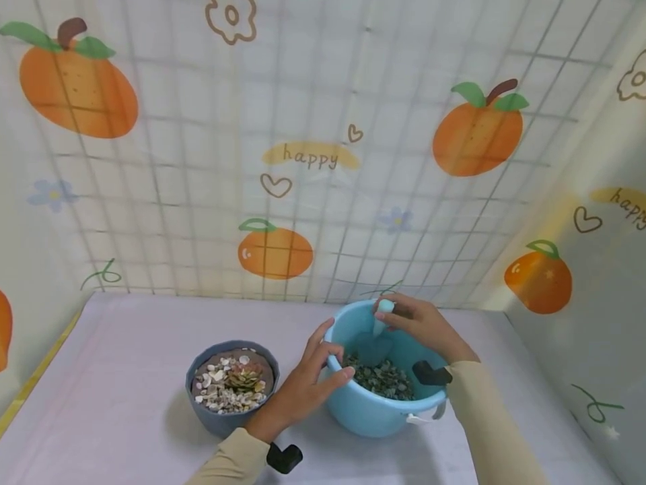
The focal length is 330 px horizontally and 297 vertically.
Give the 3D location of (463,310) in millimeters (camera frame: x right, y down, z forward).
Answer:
(378, 202, 892)

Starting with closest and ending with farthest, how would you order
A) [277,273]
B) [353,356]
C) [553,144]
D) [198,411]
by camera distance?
[198,411]
[553,144]
[353,356]
[277,273]

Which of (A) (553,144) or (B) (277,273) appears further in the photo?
(B) (277,273)

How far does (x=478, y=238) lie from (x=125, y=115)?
68.2cm

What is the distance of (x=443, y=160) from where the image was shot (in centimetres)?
56.0

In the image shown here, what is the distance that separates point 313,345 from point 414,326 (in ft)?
0.53

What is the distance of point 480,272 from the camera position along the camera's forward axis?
78.3 cm

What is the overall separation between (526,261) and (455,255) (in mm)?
183

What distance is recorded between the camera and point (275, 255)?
70.8 centimetres

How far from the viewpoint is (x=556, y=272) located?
27.73 inches

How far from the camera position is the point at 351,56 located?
460mm

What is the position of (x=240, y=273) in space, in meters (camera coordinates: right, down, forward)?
(-0.185, 0.077, 0.744)

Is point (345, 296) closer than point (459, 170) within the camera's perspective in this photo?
No

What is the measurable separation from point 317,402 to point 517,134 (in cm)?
55.3

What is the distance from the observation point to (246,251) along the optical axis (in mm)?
697

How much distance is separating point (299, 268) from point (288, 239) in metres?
0.10

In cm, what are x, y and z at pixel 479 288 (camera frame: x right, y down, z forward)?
(39.2, 12.8, 83.0)

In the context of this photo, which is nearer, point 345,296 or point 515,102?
point 515,102

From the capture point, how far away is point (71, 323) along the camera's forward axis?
698mm

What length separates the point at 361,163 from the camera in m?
0.57

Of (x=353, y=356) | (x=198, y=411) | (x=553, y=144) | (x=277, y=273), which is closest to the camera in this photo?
(x=198, y=411)

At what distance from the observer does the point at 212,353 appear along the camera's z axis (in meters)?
0.56

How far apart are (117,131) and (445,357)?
0.62 meters
